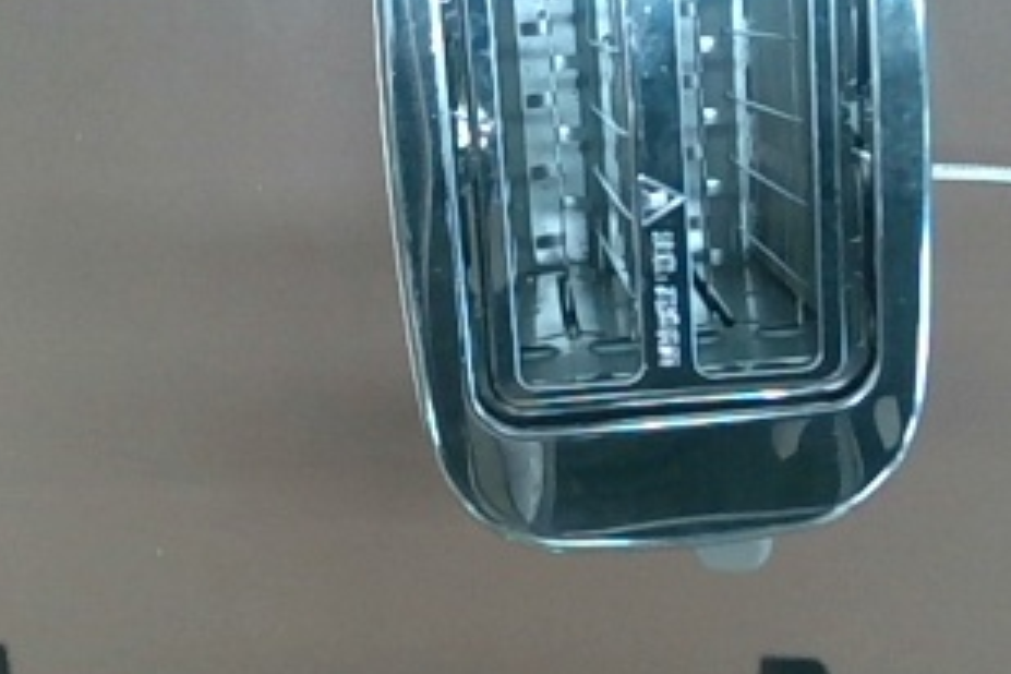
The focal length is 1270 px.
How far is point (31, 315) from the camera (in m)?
0.555
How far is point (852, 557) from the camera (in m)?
0.573
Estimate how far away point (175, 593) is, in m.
0.576
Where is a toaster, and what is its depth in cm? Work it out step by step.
Position in the image: (649, 109)
Opposite edges: (383, 137), (926, 106)
Size in pixels = sqrt((926 - 383)**2 + (137 - 106)**2) = 544 px
Actual size ~ 15.5 cm
Distance = focal length * actual size / size in pixels = 1270 * 15.5 / 544 = 36.2 cm
